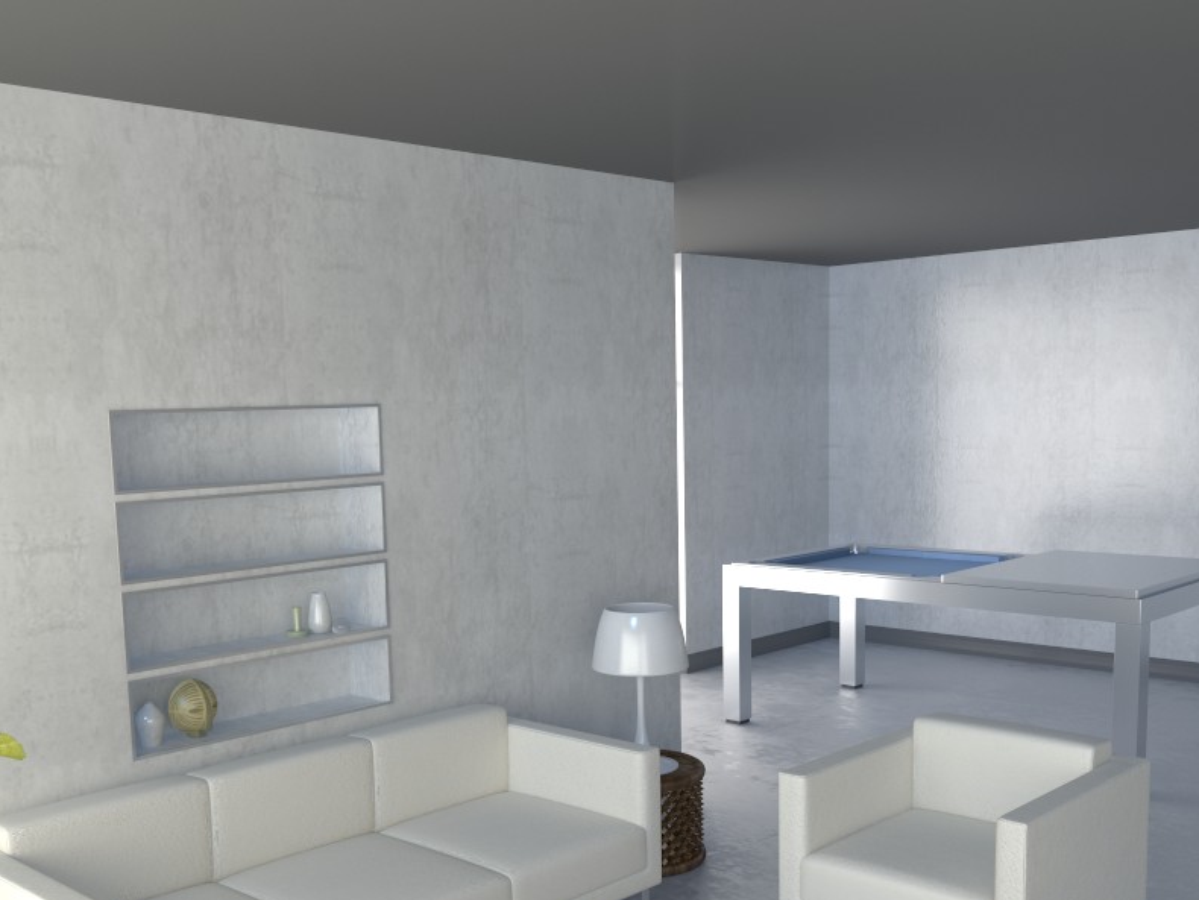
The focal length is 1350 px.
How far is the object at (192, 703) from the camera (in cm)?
405.3
